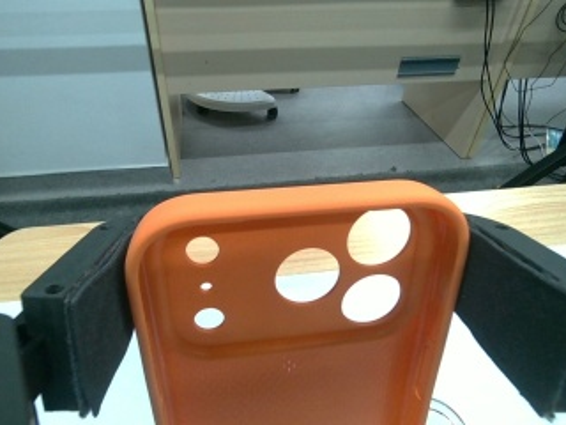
- i need the depth for the spot at [446, 216]
Report lengths in inches. Return JSON.
- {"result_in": 3.0}
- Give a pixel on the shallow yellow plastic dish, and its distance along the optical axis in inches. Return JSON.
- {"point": null, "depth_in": null}
- Find the case and give the pixel. Return JSON.
- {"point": [296, 355]}
- The spot at [108, 321] and the spot at [388, 149]: which is further from the camera? Return JSON.
- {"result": "spot at [388, 149]"}
